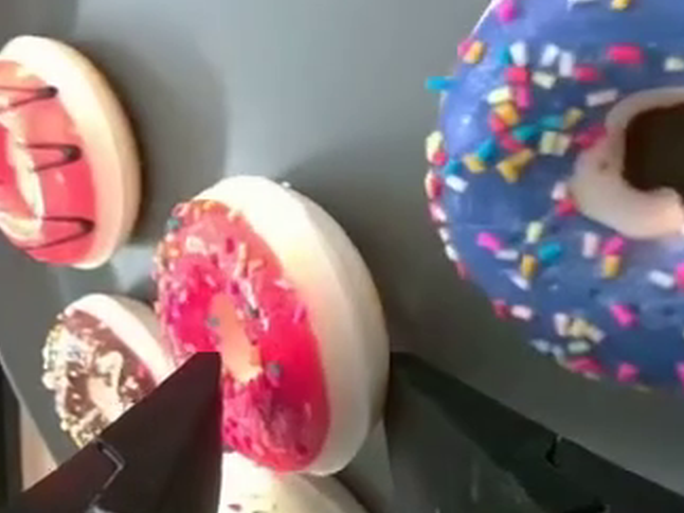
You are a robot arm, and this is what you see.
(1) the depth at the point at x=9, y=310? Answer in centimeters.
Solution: 17.0 centimeters
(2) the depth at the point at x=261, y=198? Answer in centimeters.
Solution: 10.5 centimeters
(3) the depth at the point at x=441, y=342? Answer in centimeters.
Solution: 10.9 centimeters
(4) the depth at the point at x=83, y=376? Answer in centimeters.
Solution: 15.5 centimeters
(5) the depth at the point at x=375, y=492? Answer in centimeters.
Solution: 12.8 centimeters
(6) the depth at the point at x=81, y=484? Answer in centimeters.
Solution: 6.2 centimeters
